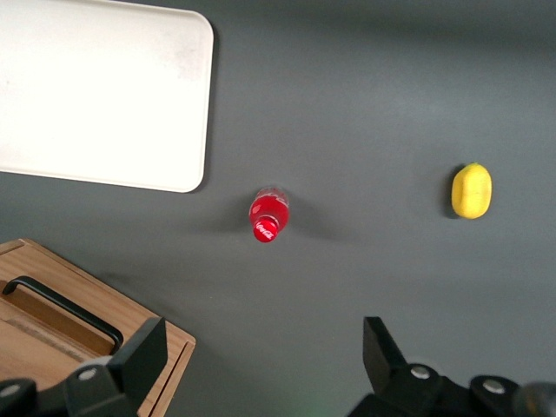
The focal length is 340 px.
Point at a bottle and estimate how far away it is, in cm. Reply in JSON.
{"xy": [269, 212], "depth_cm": 40.3}
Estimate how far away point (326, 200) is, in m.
0.548
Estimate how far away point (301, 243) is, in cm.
56.3
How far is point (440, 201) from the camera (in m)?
0.550
